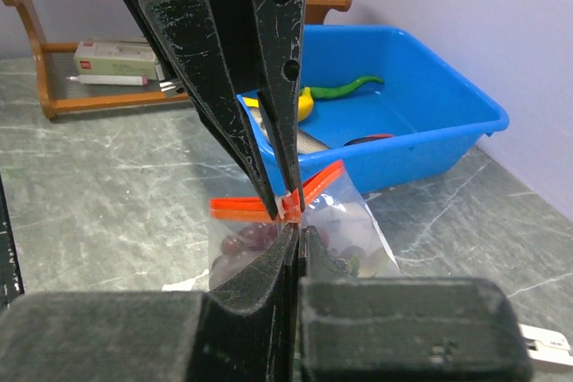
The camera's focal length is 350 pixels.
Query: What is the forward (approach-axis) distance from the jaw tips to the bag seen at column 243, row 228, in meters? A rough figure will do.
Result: 0.03 m.
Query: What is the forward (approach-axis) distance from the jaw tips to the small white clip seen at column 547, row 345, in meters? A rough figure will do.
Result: 0.03 m.
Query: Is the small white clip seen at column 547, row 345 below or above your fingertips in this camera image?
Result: Below.
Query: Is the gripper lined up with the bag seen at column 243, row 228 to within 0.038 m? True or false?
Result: False.
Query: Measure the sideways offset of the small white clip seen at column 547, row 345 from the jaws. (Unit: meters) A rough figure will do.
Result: Right: 0.26 m.
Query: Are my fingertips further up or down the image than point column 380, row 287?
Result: Up.
